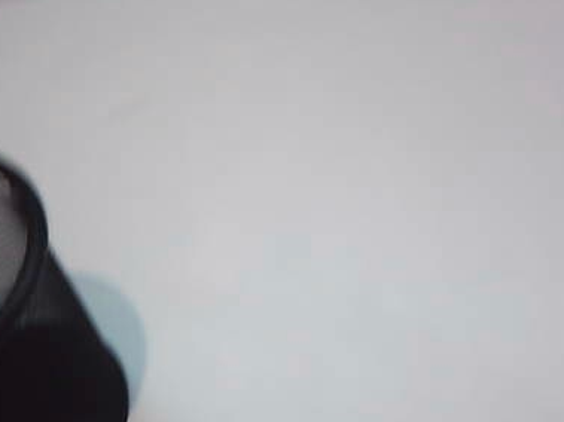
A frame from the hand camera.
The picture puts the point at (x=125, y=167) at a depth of 33.1 cm.
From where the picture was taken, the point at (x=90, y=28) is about 40.7 cm away.
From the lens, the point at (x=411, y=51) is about 35.7 cm away.
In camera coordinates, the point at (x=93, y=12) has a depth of 41.8 cm.
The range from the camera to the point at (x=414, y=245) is 28.2 cm.
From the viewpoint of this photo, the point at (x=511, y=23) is 36.0 cm away.
